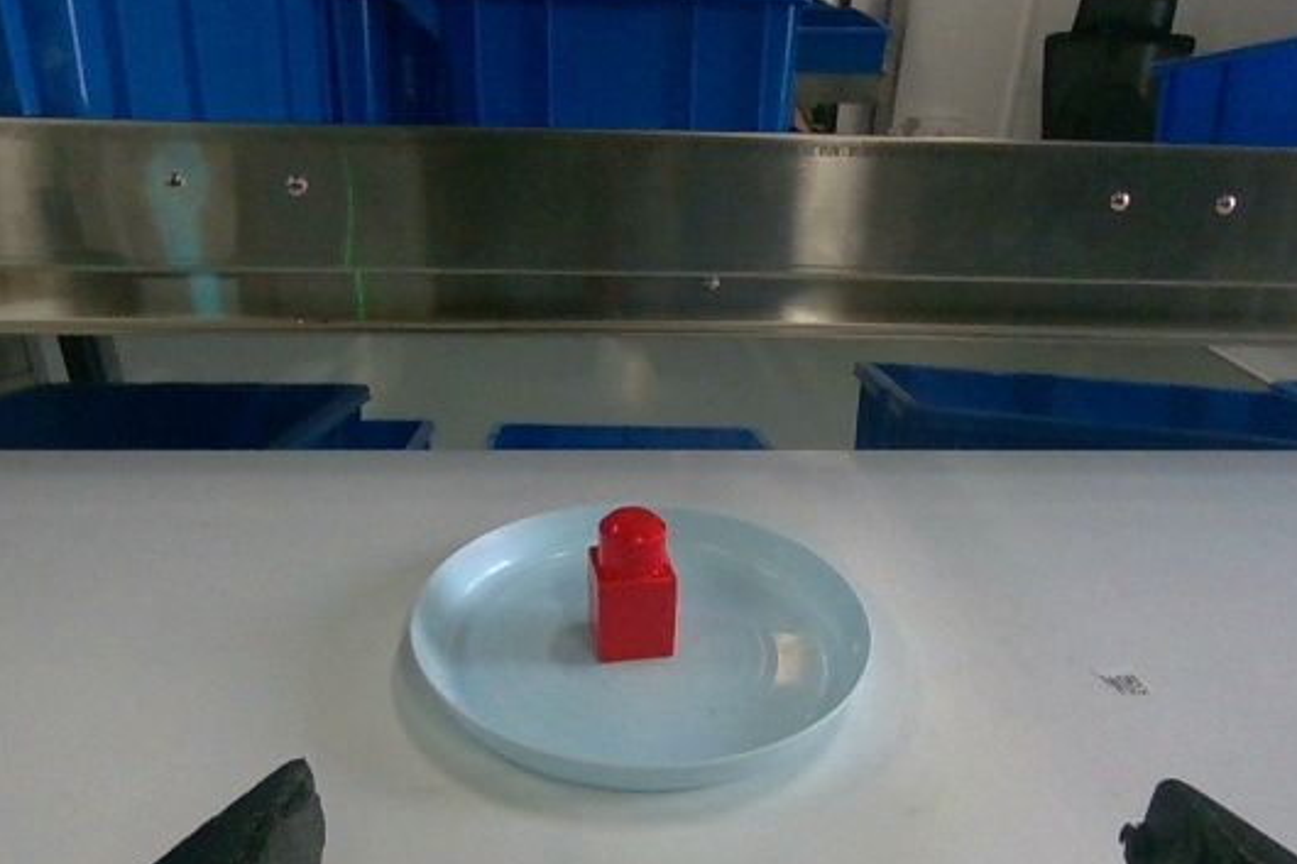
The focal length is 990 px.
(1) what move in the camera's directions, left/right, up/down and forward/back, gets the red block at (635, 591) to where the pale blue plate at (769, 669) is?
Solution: Right: 0.054 m, down: 0.032 m and forward: 0.015 m.
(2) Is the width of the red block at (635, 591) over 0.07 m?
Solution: No.
